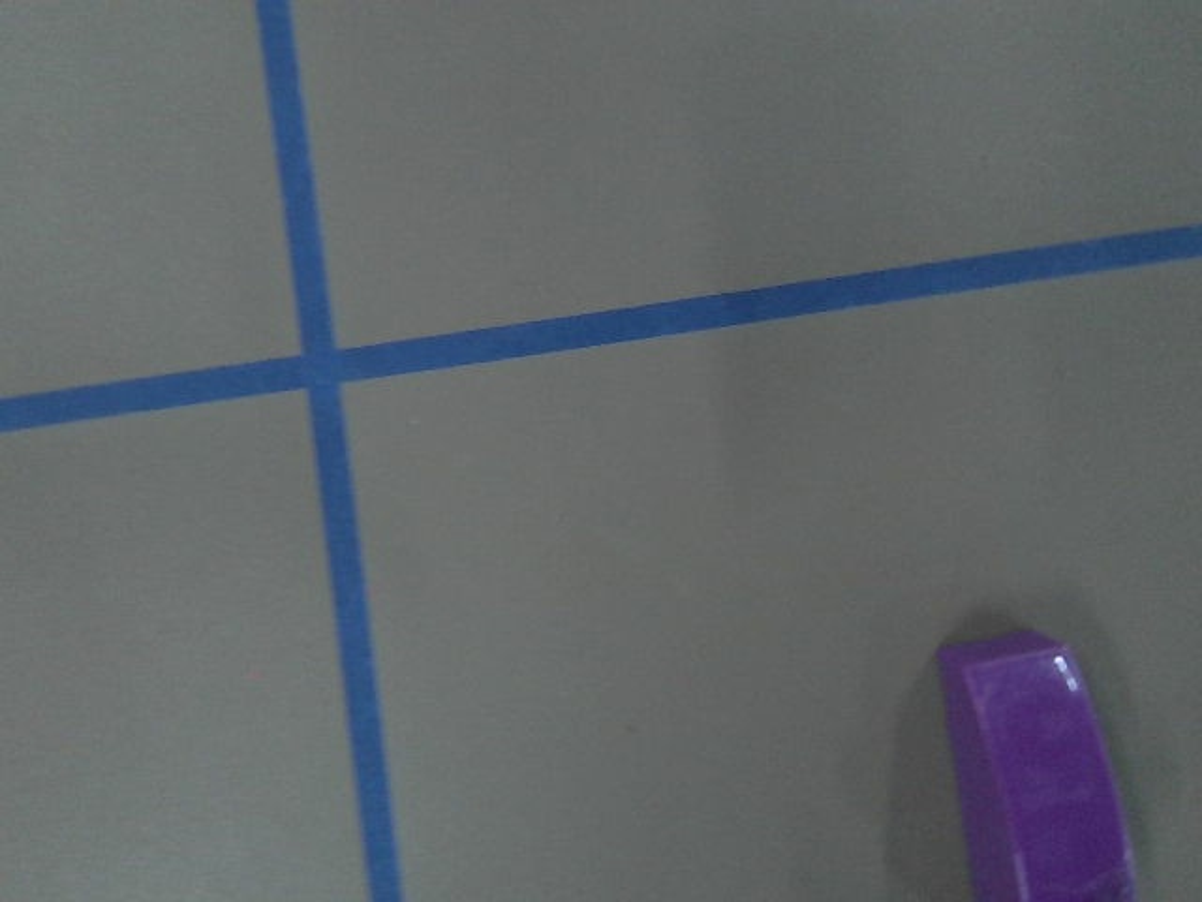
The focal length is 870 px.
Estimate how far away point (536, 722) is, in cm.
26.7
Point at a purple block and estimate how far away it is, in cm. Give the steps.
Position in the image: (1045, 835)
Edges: (958, 786), (1106, 761)
Size in the image = sqrt((1106 - 958)^2 + (786 - 761)^2) = 150 px
Actual size ≈ 4.3 cm
Depth = focal length * actual size / size in the image = 870 * 4.3 / 150 = 24.9 cm
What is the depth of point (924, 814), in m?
0.27
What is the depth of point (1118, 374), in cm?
26.8
